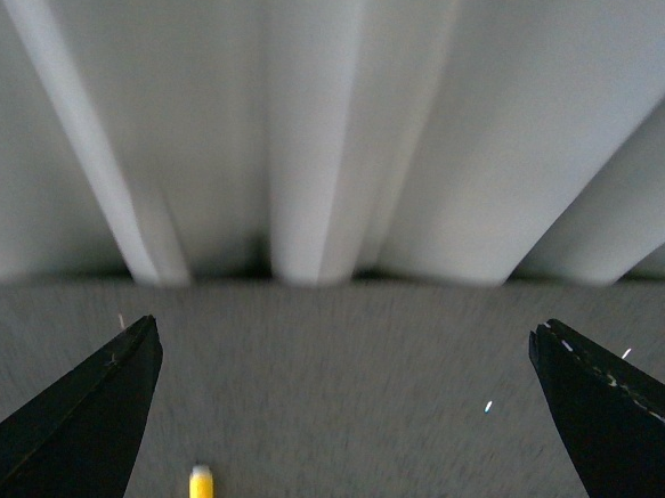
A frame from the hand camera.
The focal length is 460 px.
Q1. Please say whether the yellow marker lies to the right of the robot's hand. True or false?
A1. False

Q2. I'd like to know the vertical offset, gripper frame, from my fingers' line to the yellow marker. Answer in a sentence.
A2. Aligning the fingers with the yellow marker, as seen in the wrist camera, takes a vertical move of 0.250 m down.

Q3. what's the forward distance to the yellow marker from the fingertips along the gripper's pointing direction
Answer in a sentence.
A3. In the pointing direction, the distance still to close between the jaws and the yellow marker is 0.114 m.

